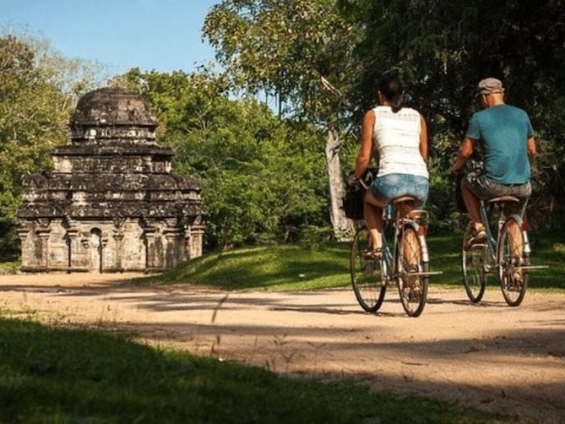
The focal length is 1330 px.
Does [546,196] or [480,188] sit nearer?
[480,188]

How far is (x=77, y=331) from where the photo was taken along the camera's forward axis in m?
9.14

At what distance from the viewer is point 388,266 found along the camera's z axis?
37.1ft

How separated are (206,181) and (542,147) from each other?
23830mm

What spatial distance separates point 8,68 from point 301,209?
15.4 metres

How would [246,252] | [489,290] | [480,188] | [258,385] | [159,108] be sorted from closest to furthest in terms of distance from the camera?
[258,385] < [480,188] < [489,290] < [246,252] < [159,108]

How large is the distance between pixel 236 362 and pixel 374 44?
48.4 ft

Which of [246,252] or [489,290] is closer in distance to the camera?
[489,290]

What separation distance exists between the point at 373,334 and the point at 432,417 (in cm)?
397

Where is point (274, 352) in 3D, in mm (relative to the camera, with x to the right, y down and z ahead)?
(-48, 890, 8404)

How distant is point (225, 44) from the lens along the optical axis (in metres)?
49.0

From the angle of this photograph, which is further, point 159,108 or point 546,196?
point 159,108

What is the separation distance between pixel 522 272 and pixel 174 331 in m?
3.49

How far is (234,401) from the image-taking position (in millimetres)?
5684

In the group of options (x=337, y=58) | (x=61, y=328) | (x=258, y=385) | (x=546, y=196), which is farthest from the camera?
(x=337, y=58)

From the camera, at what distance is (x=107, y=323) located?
10.7 metres

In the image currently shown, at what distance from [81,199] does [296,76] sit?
28.6 feet

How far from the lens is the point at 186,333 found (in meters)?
9.81

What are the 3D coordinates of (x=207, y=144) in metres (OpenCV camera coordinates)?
(-3.48, -3.11, 61.47)

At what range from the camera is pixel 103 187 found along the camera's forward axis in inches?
1780

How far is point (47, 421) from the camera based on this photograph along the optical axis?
476cm

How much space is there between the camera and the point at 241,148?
202 ft

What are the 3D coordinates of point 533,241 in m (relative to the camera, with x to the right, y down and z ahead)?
(4.57, 0.55, 24.44)
